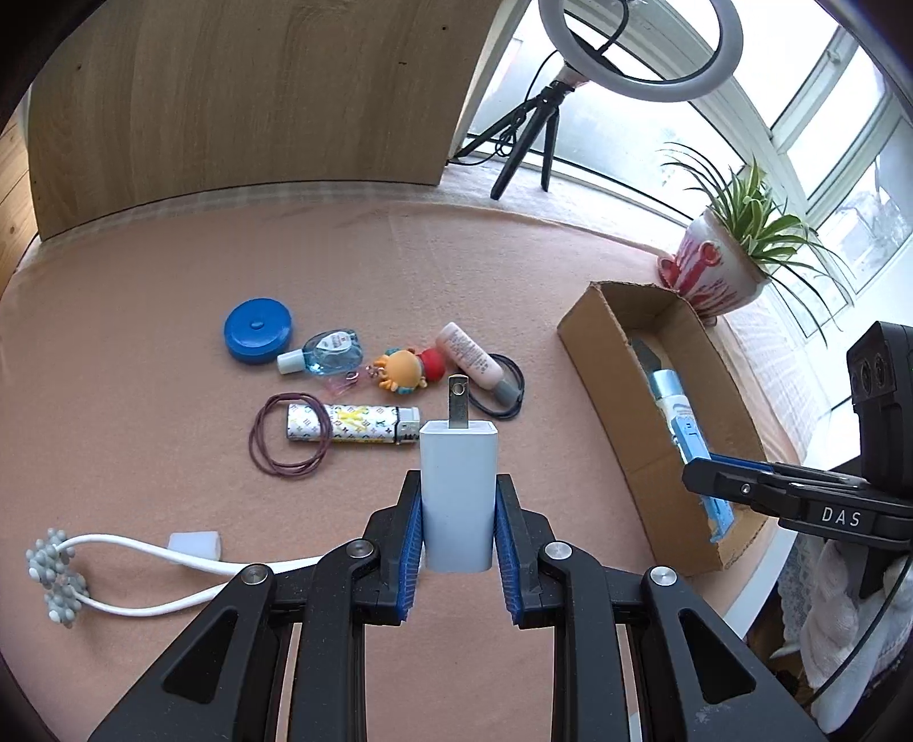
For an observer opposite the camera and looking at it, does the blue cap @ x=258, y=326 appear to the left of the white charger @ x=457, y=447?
no

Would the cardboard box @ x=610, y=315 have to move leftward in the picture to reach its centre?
yes

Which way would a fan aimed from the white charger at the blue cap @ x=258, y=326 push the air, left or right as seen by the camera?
left

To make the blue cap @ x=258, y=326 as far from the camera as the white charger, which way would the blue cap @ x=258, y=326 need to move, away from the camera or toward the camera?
toward the camera

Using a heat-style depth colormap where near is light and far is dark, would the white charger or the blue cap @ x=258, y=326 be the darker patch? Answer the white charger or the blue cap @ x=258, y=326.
the blue cap

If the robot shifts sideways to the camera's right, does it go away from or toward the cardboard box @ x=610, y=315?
toward

